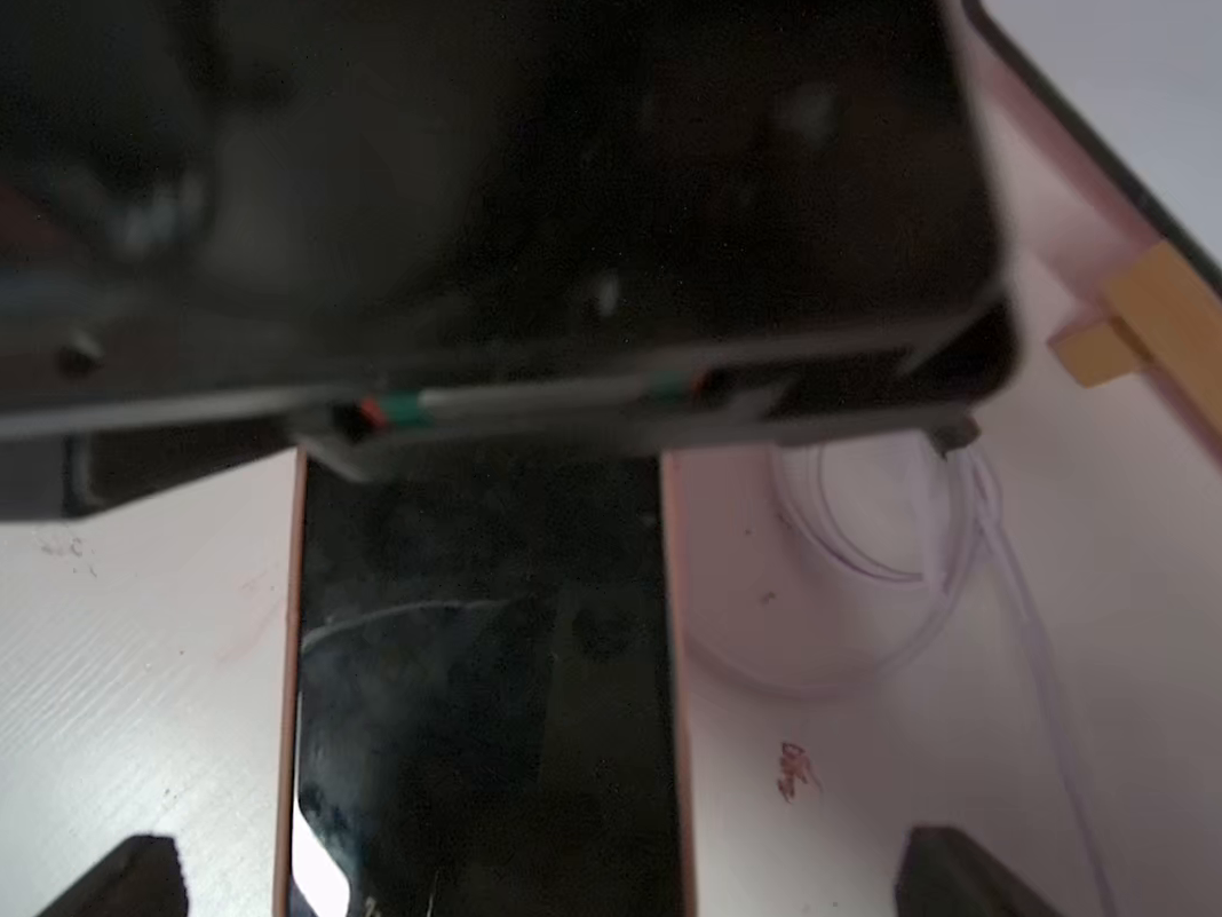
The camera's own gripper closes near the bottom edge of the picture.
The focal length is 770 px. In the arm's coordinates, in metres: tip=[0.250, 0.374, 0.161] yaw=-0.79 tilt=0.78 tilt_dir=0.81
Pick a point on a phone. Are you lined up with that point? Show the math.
Phone: pixel (479, 718)
Going straight down, the gripper lands at: (540, 832)
Error right in the picture ≈ -0.011 m
Error up in the picture ≈ 0.018 m
Picture right, in the arm's axes = (cos(yaw), sin(yaw)) = (cos(-0.79), sin(-0.79)) = (0.704, -0.710)
Picture up, in the arm's axes = (-sin(yaw), cos(yaw)) = (0.710, 0.704)
Move = error right × picture right + error up × picture up = -0.011 × (0.704, -0.710) + 0.018 × (0.710, 0.704) = (0.005, 0.020) m
New position = tip + move = (0.250, 0.374) + (0.005, 0.020) = (0.255, 0.394) m
Distance to move = √(0.005² + 0.020²) = 0.021 m
Lined up (within 0.02 m)? 0.021 ≥ 0.02, so no
